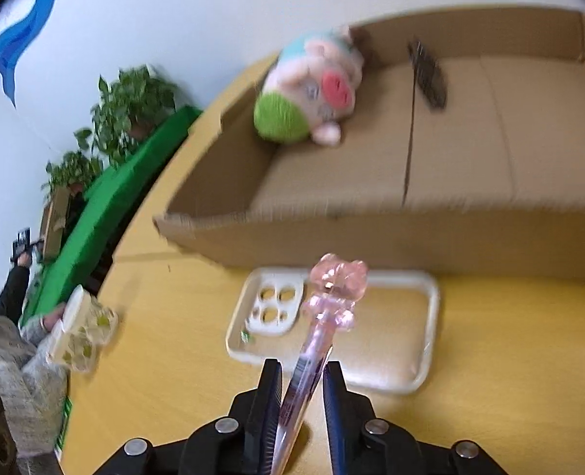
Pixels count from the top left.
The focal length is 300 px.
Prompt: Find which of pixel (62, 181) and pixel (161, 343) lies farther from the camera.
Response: pixel (62, 181)

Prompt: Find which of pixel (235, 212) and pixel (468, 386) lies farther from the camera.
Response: pixel (235, 212)

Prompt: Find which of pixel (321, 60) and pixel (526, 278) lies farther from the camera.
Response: pixel (321, 60)

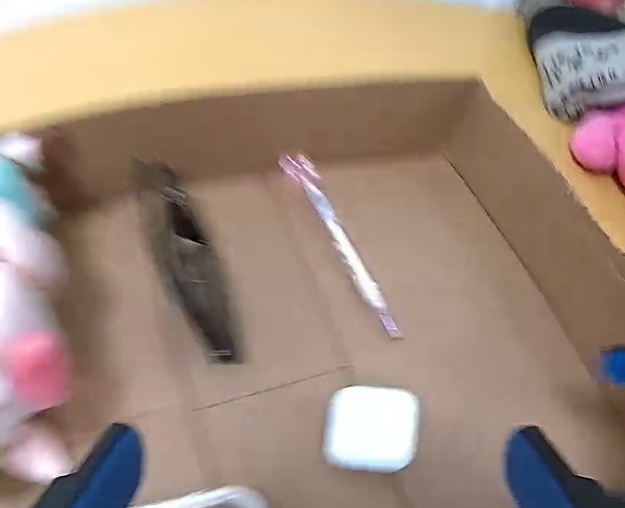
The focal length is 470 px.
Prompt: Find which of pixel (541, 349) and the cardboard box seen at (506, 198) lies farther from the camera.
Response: cardboard box seen at (506, 198)

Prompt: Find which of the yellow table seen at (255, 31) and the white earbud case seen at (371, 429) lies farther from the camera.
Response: yellow table

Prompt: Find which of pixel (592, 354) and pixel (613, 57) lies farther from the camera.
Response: pixel (613, 57)

